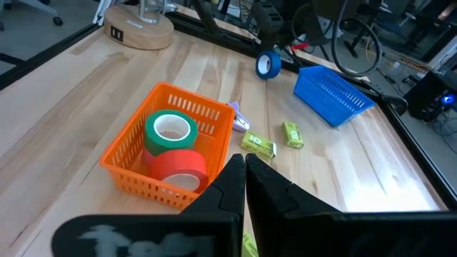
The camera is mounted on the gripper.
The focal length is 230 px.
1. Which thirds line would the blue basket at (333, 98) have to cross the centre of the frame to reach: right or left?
left
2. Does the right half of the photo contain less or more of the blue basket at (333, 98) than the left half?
more
